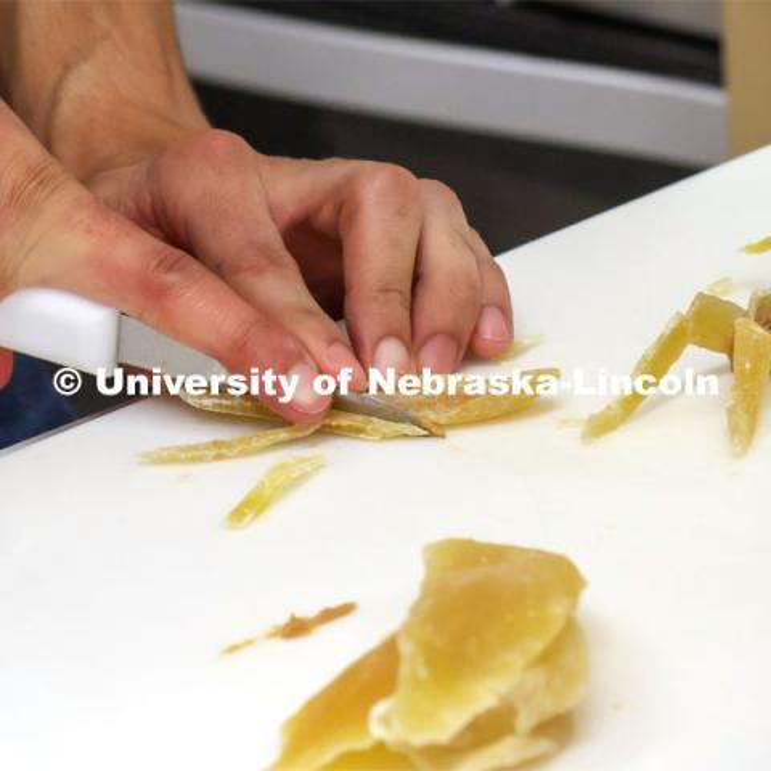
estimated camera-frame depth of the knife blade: 22.0 inches.
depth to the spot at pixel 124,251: 21.8 inches.
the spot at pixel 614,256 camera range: 24.5 inches.
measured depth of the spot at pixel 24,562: 19.8 inches.
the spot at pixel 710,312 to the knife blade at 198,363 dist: 4.8 inches.
